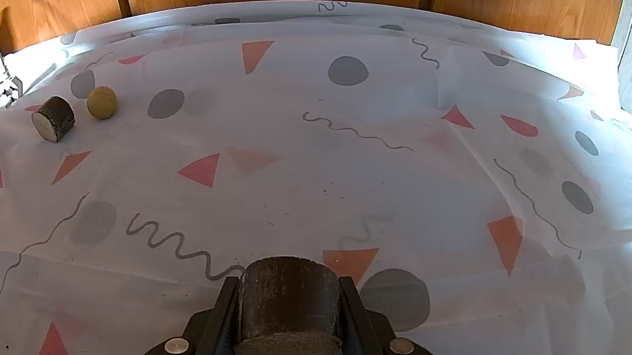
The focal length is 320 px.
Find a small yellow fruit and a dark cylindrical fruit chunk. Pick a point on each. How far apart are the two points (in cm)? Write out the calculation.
Small yellow fruit: pixel (101, 101), depth ≈ 20.8 cm
Dark cylindrical fruit chunk: pixel (287, 322), depth ≈ 8.8 cm
Offset in the image plane ≈ 18.4 cm
Depth offset = 20.8 − 8.8 = 12.0 cm
Total distance = √(offset in the image plane² + depth offset²) = √(18.4² + 12.0²) = 22.0 cm
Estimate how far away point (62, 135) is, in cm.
20.1
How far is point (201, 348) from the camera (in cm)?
7.6
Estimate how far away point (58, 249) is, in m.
0.136
